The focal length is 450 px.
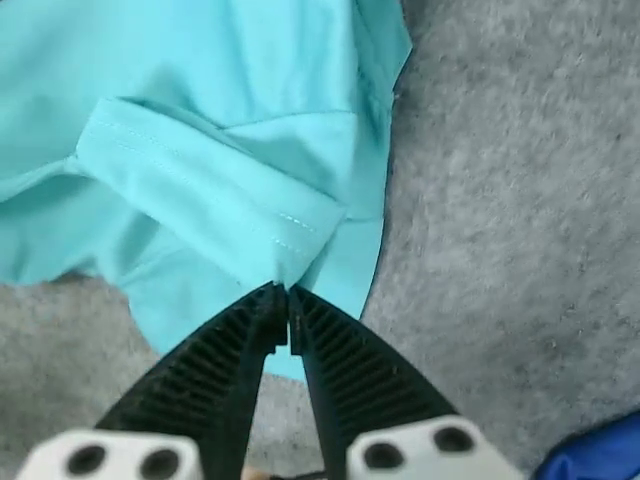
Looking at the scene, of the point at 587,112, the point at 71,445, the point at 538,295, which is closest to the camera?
the point at 71,445

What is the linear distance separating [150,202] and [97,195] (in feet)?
0.115

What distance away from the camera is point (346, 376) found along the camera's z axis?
0.097 m

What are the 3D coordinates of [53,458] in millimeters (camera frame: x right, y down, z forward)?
(-40, 35, 70)

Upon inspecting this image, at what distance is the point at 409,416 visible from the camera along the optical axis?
0.280 feet

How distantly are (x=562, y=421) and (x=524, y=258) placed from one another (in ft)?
0.353

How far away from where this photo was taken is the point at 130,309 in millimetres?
233

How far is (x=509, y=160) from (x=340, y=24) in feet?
0.314

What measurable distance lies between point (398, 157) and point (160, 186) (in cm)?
10.4

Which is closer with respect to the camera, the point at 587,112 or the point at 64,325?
the point at 587,112

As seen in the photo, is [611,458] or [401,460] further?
[611,458]

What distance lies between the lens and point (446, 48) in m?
0.186

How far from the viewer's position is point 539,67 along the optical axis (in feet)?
0.615

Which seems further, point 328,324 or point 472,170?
point 472,170

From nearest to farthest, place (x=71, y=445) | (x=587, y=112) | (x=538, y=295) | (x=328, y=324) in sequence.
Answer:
1. (x=71, y=445)
2. (x=328, y=324)
3. (x=587, y=112)
4. (x=538, y=295)

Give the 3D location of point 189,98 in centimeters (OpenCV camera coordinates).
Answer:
(-5.3, -5.7, 19.4)

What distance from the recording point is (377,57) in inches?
7.30

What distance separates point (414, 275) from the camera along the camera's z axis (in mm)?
225

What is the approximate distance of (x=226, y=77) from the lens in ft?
0.618

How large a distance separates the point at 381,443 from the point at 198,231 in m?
0.136

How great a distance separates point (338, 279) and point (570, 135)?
0.121 meters

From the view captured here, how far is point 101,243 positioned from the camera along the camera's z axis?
214 millimetres

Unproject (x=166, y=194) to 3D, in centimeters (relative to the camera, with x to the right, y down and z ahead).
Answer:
(-6.3, -1.7, 19.3)
